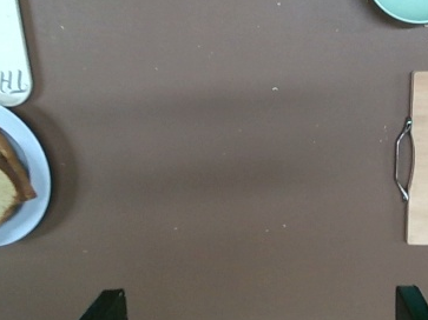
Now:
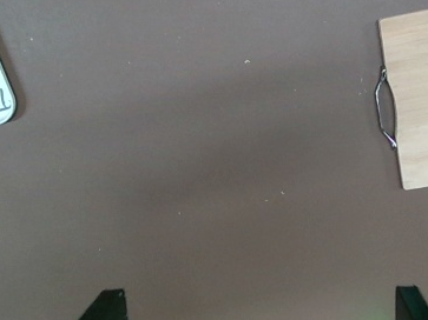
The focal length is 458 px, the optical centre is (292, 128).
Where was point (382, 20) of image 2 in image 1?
[417, 73]
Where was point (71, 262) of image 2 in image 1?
[52, 260]
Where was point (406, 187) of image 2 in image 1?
[409, 241]
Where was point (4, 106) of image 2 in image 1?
[19, 89]
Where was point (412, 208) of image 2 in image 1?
[411, 264]
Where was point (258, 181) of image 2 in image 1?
[262, 210]
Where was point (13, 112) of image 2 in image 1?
[27, 96]
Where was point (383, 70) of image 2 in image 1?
[409, 121]
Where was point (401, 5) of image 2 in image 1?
out of view
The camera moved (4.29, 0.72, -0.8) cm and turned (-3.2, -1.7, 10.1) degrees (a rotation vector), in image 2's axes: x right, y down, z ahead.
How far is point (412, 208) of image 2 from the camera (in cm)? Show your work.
Match in image 1: (411, 264)
Lens distortion: small
Without the rotation = (411, 264) rotated by (3.2, 1.7, -10.1) degrees = (444, 214)
Parallax in x = 444 − 412 = 32 px
Pixels from centre = 444 − 292 = 152 px
Depth = (focal length × move right − pixels from centre × move ahead) / parallax = (458 × 4.29 − 152 × (-0.8)) / 32 = (1964.82 − (-121.6)) / 32 = 2086.42 / 32 = 65.2 cm
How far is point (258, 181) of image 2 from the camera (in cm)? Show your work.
Match in image 1: (262, 210)
Lens distortion: small
Without the rotation = (262, 210) rotated by (3.2, 1.7, -10.1) degrees = (288, 187)
Parallax in x = 288 − 258 = 30 px
Pixels from centre = 288 − 292 = -4 px
Depth = (focal length × move right − pixels from centre × move ahead) / parallax = (458 × 4.29 − (-4) × (-0.8)) / 30 = (1964.82 − 3.2) / 30 = 1961.62 / 30 = 65.4 cm
